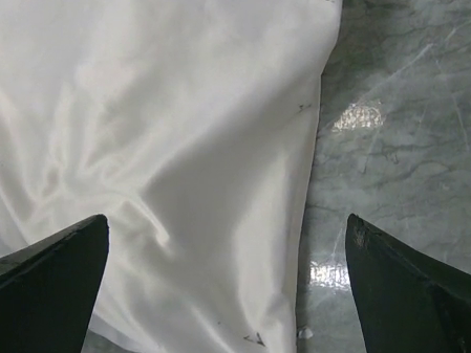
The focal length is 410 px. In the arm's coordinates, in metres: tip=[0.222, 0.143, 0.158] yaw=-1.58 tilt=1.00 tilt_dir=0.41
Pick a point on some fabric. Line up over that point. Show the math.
Fabric: at (120, 72)
Spot straight below the gripper: (353, 204)
Error right in the image ≈ -0.122 m
Error up in the image ≈ 0.085 m
Image right, in the arm's axes = (cos(yaw), sin(yaw)) = (cos(-1.58), sin(-1.58)) = (-0.009, -1.000)
Image up, in the arm's axes = (-sin(yaw), cos(yaw)) = (1.000, -0.009)
Move = error right · image right + error up · image up = -0.122 · (-0.009, -1.000) + 0.085 · (1.000, -0.009) = (0.086, 0.121) m
New position = tip + move = (0.222, 0.143) + (0.086, 0.121) = (0.308, 0.264) m
Distance to move = √(0.086² + 0.121²) = 0.148 m
Lined up already (within 0.02 m)? 0.148 ≥ 0.02, so no
